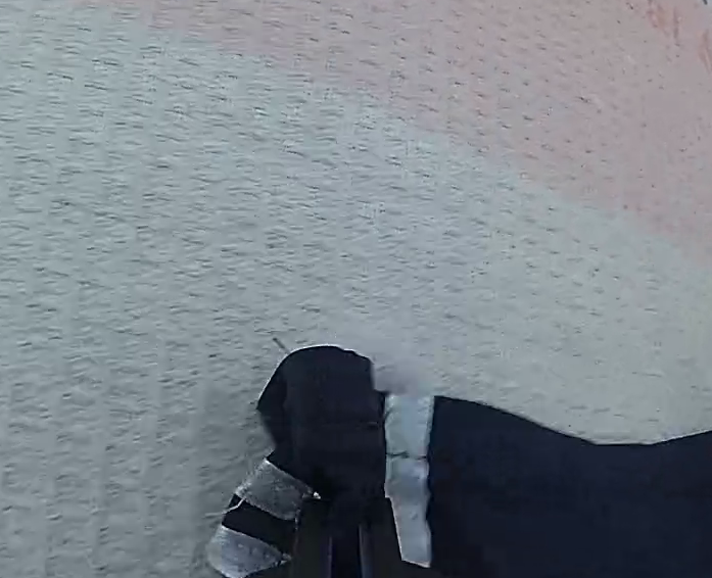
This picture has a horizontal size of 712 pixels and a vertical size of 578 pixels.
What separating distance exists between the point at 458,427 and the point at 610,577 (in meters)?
0.07

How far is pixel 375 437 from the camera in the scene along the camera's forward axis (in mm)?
123

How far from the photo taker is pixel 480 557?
14.0cm

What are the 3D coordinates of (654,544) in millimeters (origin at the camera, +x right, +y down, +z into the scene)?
(90, 74, 162)

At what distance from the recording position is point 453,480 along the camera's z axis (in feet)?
0.47

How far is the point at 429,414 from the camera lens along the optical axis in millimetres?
145

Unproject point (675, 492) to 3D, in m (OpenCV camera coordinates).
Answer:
(0.099, 0.060, 0.168)

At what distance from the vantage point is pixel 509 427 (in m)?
0.15

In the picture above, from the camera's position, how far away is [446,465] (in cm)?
14.3

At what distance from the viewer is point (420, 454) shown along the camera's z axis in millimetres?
141

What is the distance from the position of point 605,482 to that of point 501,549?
3.9 centimetres

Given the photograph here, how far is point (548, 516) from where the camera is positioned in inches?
5.88

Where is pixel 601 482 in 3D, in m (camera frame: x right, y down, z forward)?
(0.068, 0.052, 0.158)

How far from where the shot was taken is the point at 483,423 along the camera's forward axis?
5.83 inches
